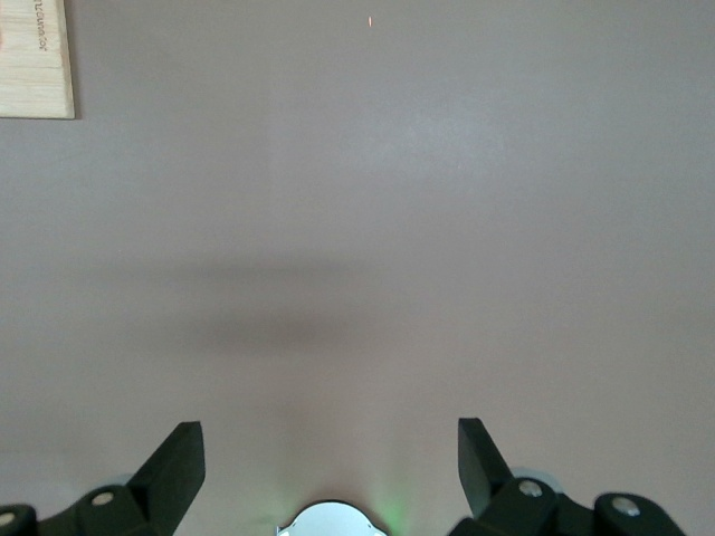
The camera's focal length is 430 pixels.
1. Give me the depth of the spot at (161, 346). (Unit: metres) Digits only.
0.666
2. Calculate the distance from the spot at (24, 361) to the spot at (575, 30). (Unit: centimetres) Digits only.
94.7
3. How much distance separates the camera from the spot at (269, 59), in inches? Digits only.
23.2
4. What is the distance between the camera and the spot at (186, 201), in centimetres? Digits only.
62.6
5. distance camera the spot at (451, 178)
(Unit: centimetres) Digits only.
61.4
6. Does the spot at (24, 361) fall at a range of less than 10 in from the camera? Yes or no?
No.
